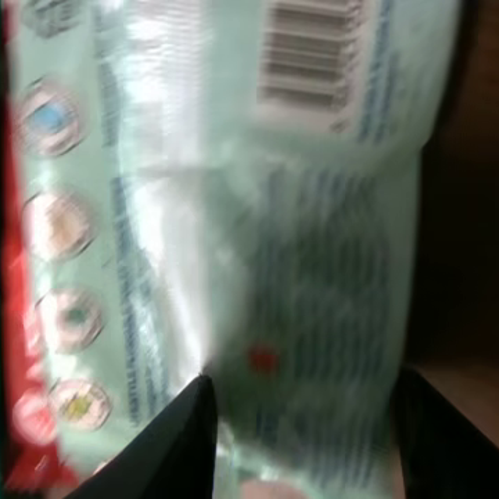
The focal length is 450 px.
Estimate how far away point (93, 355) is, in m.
0.108
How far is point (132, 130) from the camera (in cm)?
9.5
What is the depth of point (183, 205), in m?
0.095
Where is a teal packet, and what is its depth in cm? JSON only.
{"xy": [225, 119], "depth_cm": 9.0}
